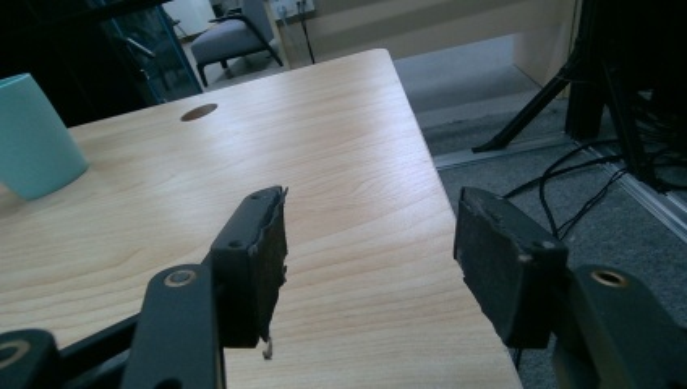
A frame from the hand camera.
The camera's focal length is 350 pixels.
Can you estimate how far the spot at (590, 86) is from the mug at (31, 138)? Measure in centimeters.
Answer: 145.3 centimeters
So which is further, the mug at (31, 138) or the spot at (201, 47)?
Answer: the spot at (201, 47)
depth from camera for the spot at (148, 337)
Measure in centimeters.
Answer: 5.3 centimeters
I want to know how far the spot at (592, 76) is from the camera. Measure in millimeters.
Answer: 1133 millimeters
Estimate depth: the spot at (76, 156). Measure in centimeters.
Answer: 36.7 centimeters
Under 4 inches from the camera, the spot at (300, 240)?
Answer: nope
